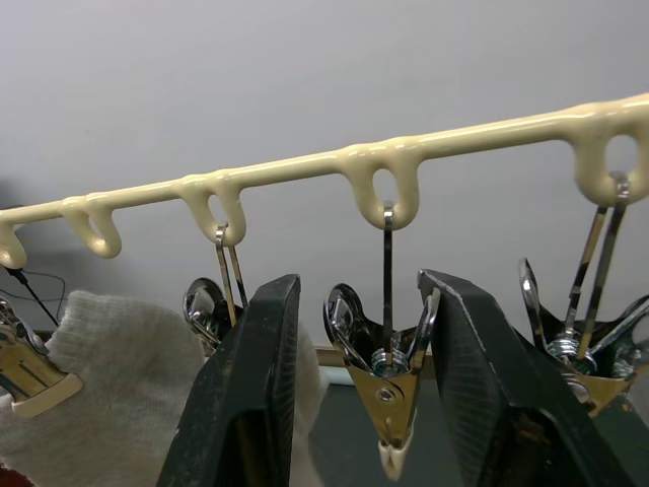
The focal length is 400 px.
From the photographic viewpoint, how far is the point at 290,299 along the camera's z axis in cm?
8.4

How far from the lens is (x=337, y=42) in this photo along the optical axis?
515 mm

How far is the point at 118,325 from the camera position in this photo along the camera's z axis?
0.122 m

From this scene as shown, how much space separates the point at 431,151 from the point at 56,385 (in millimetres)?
125

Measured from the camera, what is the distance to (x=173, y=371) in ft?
0.445

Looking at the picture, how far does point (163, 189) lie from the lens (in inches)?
4.64

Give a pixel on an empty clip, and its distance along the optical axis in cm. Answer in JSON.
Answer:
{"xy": [388, 407], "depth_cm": 10.3}

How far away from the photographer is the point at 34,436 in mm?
119

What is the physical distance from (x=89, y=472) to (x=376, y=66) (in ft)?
1.683

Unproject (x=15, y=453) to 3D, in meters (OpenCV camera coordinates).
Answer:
(-0.094, 0.065, 0.120)

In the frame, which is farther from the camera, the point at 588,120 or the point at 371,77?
the point at 371,77

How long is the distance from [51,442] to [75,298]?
46 mm

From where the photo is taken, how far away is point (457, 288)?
0.083 meters

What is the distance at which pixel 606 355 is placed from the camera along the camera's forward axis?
0.093 m

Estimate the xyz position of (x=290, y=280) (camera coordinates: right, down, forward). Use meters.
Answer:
(-0.008, 0.009, 0.091)

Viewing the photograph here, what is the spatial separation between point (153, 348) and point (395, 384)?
0.081 meters

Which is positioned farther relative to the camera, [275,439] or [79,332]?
[79,332]

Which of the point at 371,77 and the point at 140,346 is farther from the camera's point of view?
the point at 371,77
